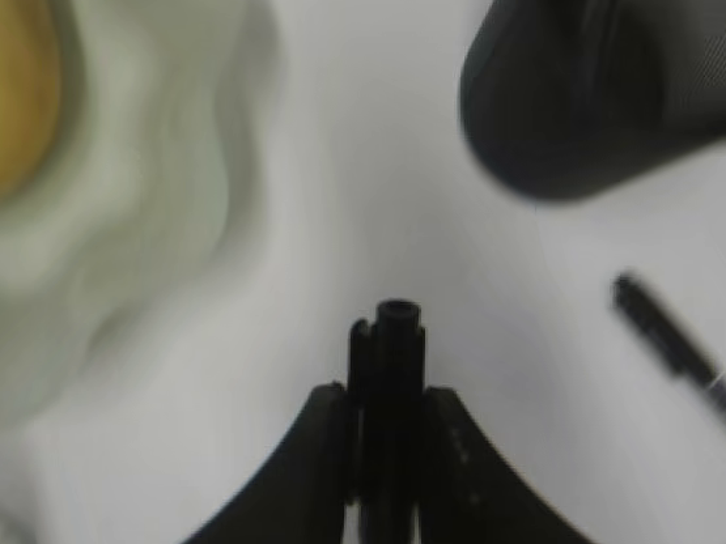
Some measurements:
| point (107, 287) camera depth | 24cm |
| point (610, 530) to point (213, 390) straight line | 16cm |
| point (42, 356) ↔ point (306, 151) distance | 12cm |
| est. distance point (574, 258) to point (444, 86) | 8cm |
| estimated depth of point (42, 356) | 24cm |
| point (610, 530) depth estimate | 25cm |
